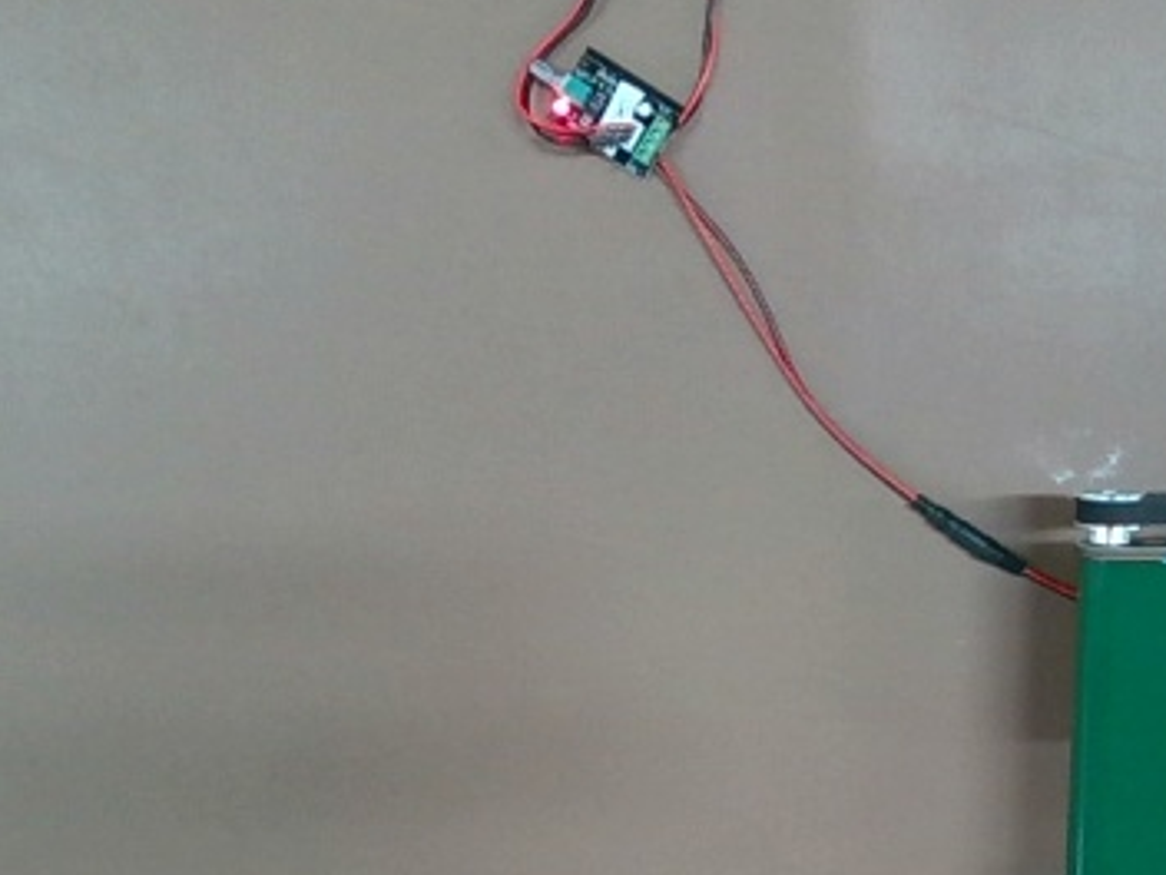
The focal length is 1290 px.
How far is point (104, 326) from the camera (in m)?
0.577
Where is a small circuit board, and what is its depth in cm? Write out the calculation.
Pixel: (624, 111)
Opposite edges: (563, 78), (665, 146)
Size in the image = √((665 - 563)² + (146 - 78)²) = 123 px
True size ≈ 5.2 cm
Distance = focal length × true size / size in the image = 1290 × 5.2 / 123 = 54.5 cm
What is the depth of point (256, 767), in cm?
61.5
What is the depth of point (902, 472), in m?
0.592
